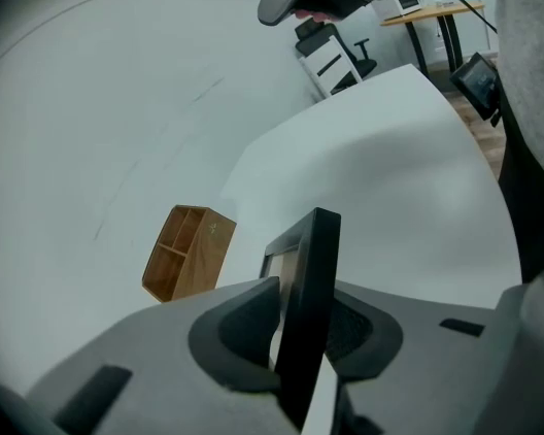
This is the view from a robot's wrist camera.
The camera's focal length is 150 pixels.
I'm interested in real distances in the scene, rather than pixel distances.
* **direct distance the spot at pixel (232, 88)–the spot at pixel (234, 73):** 14.3 cm
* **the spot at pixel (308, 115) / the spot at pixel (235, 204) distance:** 30.3 cm
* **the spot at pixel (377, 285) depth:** 11.2 cm
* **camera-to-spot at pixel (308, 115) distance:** 35.3 cm
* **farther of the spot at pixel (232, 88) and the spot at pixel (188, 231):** The spot at pixel (232, 88)
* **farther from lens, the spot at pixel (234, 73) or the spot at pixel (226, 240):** The spot at pixel (234, 73)
